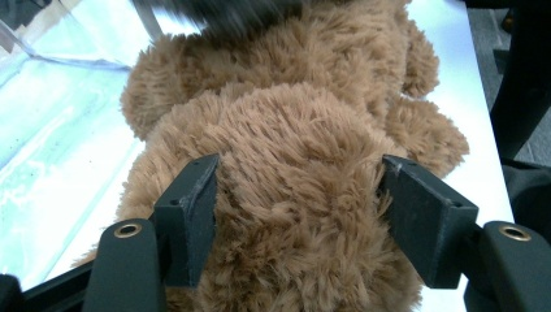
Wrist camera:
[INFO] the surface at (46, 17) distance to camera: 36.0 cm
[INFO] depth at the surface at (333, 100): 11.9 cm
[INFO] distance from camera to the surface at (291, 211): 9.3 cm
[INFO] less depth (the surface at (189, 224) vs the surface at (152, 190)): The surface at (189, 224)
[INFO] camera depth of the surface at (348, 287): 8.6 cm
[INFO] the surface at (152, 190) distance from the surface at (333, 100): 7.8 cm
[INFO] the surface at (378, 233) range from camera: 9.1 cm
